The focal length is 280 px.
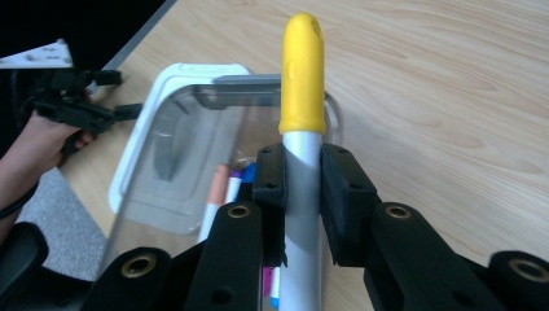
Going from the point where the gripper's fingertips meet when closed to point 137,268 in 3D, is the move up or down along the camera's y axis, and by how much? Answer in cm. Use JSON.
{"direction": "down", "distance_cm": 1.7}

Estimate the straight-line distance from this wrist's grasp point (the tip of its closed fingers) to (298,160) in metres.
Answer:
0.01

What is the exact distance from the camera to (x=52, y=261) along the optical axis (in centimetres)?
118.5

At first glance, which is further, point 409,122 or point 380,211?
point 409,122

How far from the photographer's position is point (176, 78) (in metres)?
0.43

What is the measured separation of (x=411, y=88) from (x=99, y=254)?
1266mm

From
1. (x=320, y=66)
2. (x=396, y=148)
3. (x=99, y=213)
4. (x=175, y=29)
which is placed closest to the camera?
(x=320, y=66)

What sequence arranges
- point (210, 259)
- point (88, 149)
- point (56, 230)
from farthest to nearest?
1. point (56, 230)
2. point (88, 149)
3. point (210, 259)

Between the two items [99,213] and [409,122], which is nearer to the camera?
[409,122]

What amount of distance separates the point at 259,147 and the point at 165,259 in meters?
0.29

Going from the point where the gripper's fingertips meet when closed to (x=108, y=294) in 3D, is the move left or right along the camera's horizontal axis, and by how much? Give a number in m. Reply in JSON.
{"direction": "left", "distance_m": 0.039}

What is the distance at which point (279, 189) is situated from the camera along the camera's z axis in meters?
0.08

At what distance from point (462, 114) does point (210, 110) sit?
259 mm

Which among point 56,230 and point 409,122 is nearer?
point 409,122

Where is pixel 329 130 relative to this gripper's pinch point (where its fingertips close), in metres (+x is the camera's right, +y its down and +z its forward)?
(0.029, -0.024, 0.081)

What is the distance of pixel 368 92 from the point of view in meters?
0.33

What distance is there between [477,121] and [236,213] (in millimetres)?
307

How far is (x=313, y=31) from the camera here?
11.3cm

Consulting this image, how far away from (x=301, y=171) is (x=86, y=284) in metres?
0.65

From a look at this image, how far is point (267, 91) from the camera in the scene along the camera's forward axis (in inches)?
8.83

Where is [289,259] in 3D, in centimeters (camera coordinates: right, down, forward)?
(0.5, 3.5, 9.5)

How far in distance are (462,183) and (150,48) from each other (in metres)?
0.50

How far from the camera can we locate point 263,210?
0.08m

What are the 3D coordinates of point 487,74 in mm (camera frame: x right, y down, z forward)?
(229, -86, 299)

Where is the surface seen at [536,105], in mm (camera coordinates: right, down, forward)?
(257, -48, 274)

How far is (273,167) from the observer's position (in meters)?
0.09

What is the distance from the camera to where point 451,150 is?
28.4 centimetres
